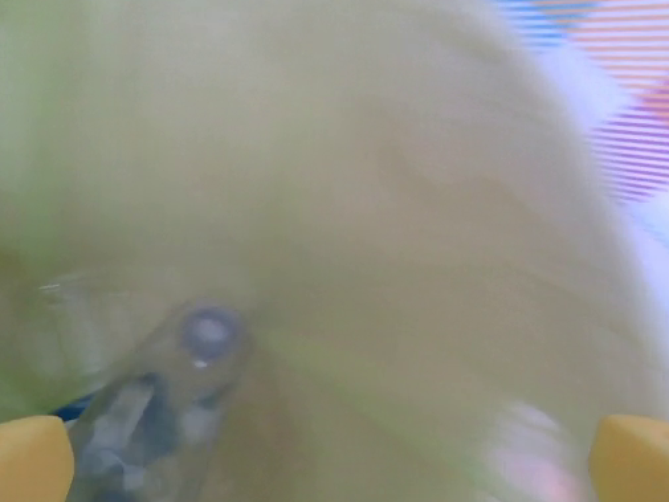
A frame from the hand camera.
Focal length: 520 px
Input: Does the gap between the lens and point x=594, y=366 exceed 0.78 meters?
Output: no
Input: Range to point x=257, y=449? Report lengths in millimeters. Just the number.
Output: 350
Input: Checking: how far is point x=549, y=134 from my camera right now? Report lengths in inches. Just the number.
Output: 21.0
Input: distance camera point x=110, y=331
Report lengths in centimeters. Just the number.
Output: 35.2
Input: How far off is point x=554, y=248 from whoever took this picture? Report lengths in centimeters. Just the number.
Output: 49.2
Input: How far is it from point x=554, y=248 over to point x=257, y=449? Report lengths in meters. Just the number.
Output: 0.325
